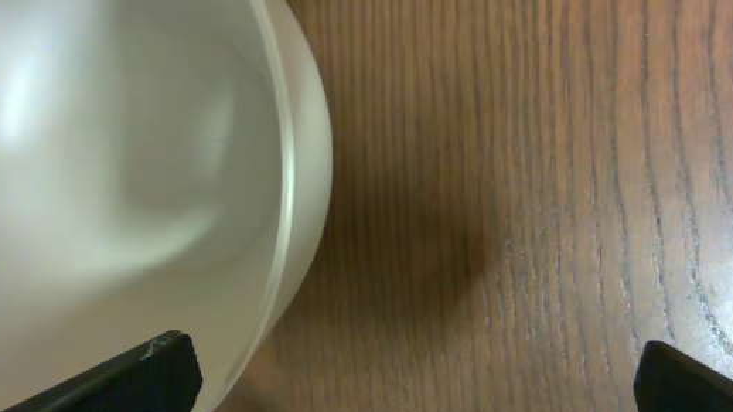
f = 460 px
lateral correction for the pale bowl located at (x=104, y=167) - left
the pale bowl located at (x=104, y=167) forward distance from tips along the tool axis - 3.7 in
